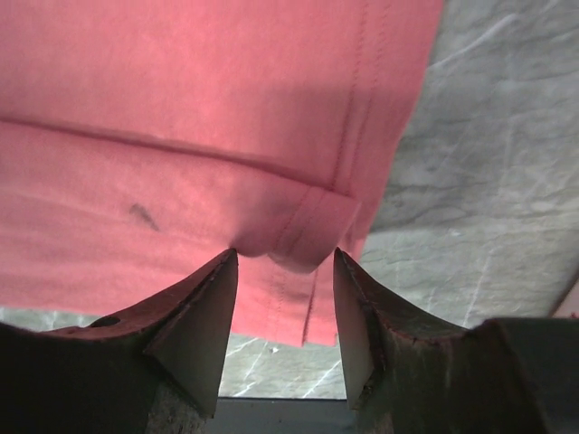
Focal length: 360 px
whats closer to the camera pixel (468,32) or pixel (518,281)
Pixel (468,32)

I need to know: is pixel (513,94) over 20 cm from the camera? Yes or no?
No

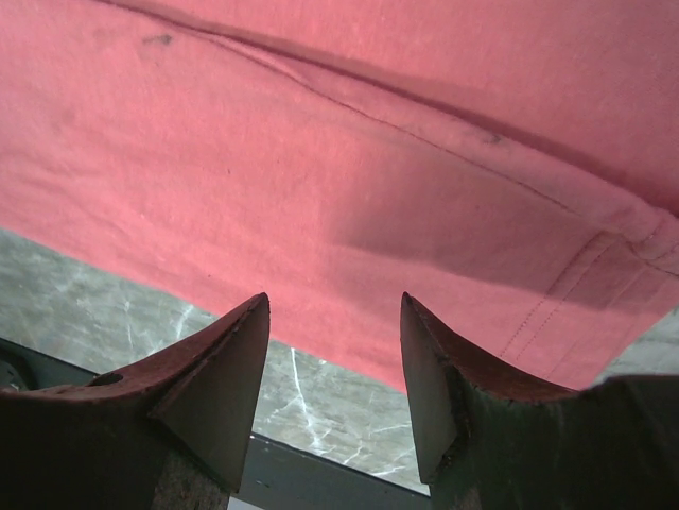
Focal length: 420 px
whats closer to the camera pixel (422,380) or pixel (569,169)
Pixel (422,380)

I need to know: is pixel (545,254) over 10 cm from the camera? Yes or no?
Yes

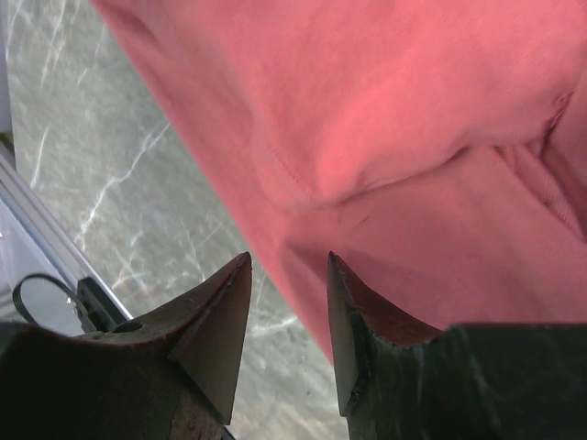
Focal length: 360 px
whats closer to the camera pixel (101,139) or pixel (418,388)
Pixel (418,388)

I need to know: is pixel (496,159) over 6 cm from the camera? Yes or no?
Yes

